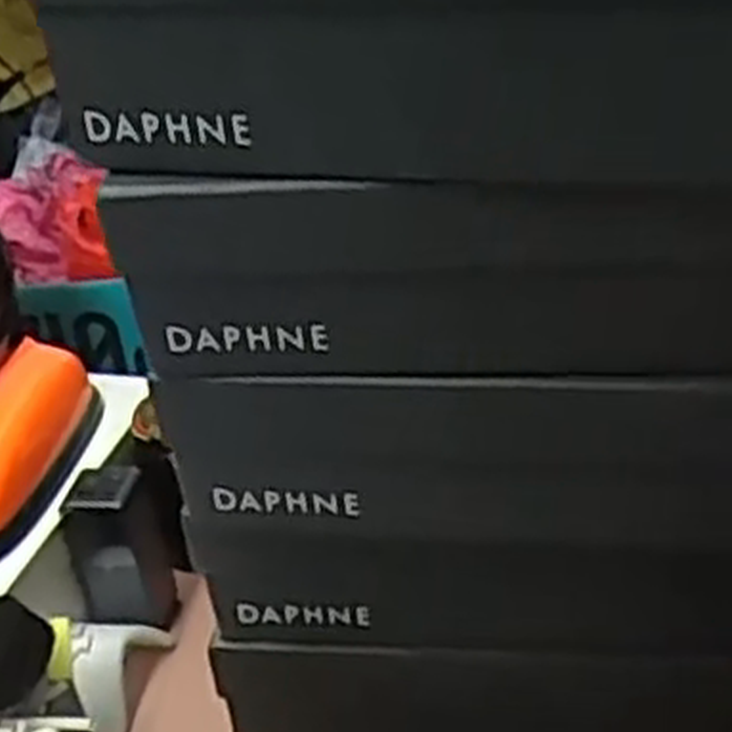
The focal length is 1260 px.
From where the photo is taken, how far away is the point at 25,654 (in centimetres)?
77.2

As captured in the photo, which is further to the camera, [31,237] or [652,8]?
[31,237]

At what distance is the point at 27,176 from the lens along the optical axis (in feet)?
4.009

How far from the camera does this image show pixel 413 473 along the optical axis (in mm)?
566

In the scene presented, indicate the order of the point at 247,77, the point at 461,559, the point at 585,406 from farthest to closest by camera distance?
1. the point at 461,559
2. the point at 585,406
3. the point at 247,77

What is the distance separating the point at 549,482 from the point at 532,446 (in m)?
0.022

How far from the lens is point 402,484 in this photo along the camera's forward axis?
22.59 inches

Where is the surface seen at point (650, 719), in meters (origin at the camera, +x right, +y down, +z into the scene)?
(0.154, 0.192, 0.672)

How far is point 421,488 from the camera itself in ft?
1.882

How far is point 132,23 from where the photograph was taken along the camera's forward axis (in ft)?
1.551

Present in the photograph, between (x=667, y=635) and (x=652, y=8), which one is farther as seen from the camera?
(x=667, y=635)

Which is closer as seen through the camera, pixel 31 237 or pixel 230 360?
pixel 230 360

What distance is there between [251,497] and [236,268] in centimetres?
13.0

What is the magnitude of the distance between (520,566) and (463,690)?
0.112m

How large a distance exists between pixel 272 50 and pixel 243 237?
0.080 meters

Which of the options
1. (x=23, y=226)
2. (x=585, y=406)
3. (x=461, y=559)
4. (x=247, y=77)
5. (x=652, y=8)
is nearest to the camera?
(x=652, y=8)

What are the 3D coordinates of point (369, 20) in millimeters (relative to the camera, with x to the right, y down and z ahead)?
(1, -124, 456)

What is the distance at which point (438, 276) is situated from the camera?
0.510m

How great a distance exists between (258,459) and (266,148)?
0.518ft

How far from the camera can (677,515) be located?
1.845ft

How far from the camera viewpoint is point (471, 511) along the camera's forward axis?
0.578 m

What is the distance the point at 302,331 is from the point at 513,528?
0.137m

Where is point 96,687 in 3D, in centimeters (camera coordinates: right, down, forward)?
(-18.8, 22.5, 87.5)
